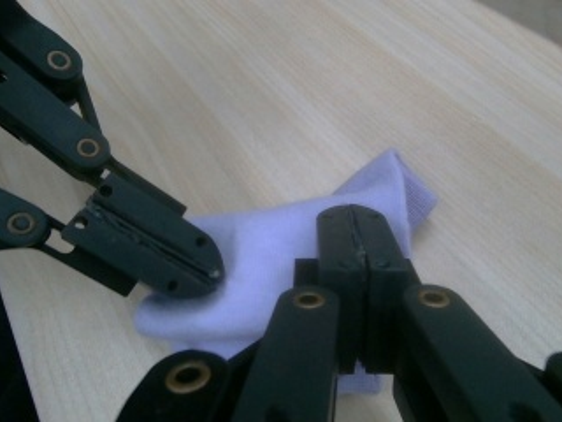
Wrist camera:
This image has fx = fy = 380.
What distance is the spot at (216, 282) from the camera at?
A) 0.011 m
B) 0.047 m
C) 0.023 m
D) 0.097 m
D
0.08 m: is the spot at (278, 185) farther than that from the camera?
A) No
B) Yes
B
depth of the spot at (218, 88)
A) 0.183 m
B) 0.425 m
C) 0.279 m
A
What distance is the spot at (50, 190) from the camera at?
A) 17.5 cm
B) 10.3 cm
A
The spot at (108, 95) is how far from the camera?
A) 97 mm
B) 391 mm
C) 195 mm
C
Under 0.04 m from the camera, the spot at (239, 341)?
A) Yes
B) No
B
